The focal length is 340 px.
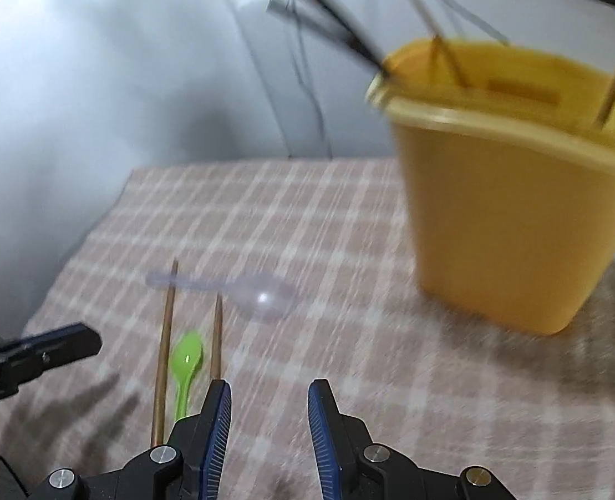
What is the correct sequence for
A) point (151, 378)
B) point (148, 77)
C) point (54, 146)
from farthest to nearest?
point (148, 77)
point (54, 146)
point (151, 378)

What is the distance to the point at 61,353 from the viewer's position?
0.498 ft

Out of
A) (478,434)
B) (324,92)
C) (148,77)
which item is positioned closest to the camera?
(478,434)

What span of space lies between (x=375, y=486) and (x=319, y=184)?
0.944 feet

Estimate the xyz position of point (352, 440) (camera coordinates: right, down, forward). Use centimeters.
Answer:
(1.3, 5.0, 8.1)

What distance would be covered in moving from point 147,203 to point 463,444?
412 mm

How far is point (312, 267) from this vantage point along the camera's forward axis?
0.837 ft

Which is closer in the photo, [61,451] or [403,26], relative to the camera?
[61,451]

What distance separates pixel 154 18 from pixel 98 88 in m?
0.134

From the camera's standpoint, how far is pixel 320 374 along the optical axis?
19.4cm

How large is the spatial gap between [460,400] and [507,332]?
0.180ft

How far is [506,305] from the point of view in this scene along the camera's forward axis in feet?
0.559

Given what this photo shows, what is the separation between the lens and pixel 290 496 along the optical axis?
14.4 centimetres

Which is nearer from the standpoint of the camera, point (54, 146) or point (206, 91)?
point (54, 146)

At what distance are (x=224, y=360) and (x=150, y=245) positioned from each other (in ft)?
0.589

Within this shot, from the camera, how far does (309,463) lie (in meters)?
0.156

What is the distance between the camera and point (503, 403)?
5.96 inches

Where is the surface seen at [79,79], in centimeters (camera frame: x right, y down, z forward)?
(-29.2, -24.6, 34.2)

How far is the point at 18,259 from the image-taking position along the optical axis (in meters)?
0.361

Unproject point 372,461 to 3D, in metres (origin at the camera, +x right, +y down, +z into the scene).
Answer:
(0.017, 0.050, 0.070)

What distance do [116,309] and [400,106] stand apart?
0.937 feet

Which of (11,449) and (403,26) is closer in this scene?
(11,449)

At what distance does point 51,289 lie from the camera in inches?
13.27
